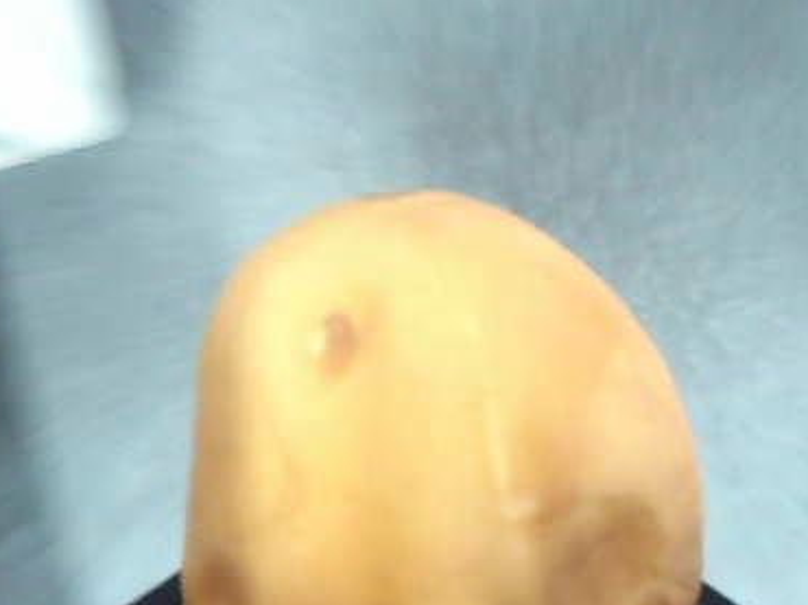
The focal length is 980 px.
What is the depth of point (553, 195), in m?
0.245
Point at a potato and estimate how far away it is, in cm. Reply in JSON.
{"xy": [440, 558], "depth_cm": 8.8}
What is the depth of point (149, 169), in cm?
25.2
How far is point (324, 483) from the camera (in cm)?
9.1
